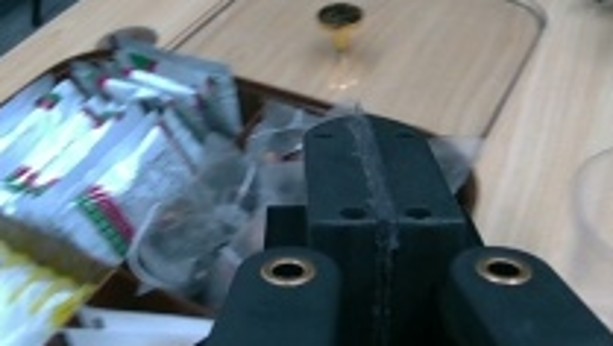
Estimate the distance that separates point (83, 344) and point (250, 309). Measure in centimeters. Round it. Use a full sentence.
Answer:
A straight line from point (83, 344) to point (250, 309) would be 21 cm long.
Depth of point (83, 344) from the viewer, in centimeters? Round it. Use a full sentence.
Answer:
Point (83, 344) sits 25 cm from the camera.
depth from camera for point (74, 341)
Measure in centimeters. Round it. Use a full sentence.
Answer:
The distance between the lens and point (74, 341) is 25 cm.
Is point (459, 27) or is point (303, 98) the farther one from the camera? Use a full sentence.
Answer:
Of point (459, 27) and point (303, 98), the camera is farther from point (459, 27).
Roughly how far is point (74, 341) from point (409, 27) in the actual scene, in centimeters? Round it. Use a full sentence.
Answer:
Measured point to point, point (74, 341) and point (409, 27) are 34 cm apart.
